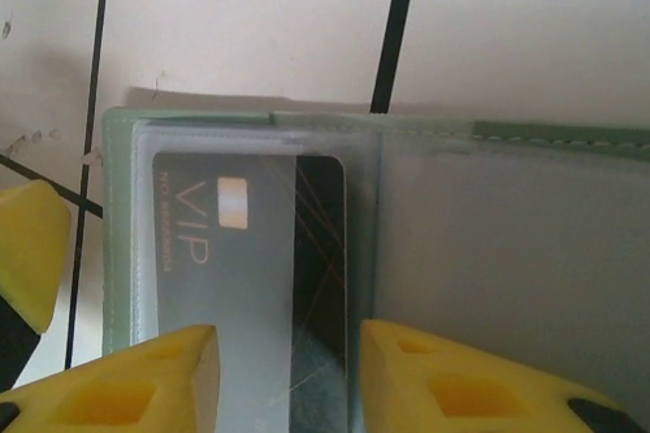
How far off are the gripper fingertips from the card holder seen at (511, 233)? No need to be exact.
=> The fingertips are 2 in from the card holder seen at (511, 233).
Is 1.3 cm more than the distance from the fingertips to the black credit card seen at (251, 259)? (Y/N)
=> N
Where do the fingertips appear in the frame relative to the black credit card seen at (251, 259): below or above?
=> In the frame, the fingertips are below the black credit card seen at (251, 259).
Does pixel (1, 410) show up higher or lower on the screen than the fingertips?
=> In the 2D image, pixel (1, 410) appears lower than the fingertips.
